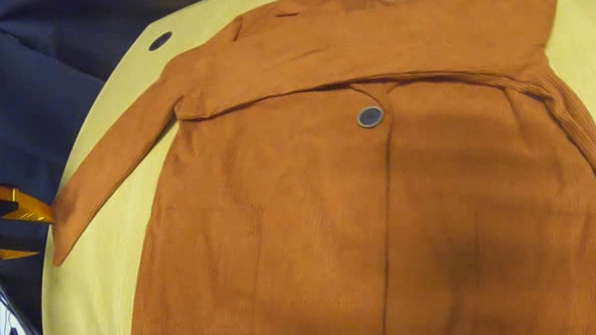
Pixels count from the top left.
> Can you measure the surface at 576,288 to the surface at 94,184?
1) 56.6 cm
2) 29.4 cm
1
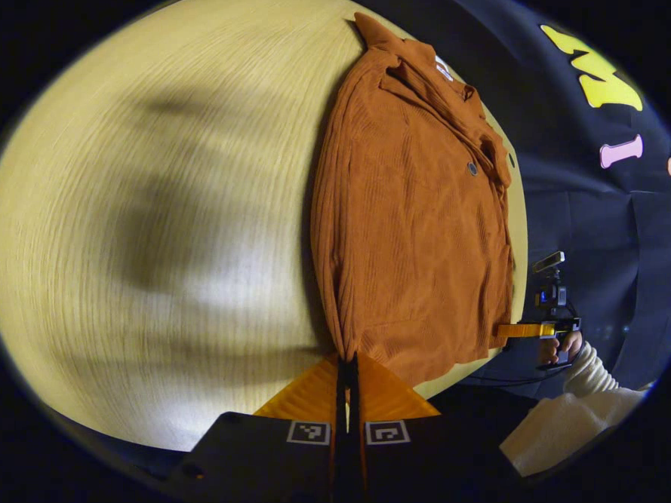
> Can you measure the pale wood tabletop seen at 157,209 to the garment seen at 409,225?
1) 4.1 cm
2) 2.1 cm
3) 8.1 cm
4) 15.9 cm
4
